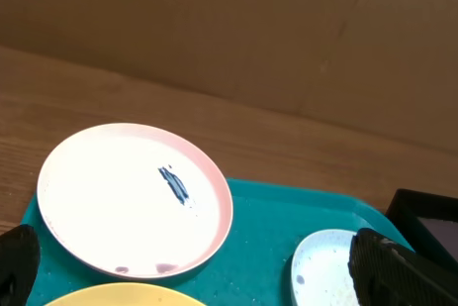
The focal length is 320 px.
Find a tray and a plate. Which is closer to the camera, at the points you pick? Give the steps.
Tray: pixel (280, 212), depth ≈ 38.1 cm
Plate: pixel (136, 205), depth ≈ 31.3 cm
Compare the depths: 31.3 < 38.1
Closer to the camera: plate
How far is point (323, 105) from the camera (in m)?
0.660
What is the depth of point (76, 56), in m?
0.594
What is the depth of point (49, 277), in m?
0.239
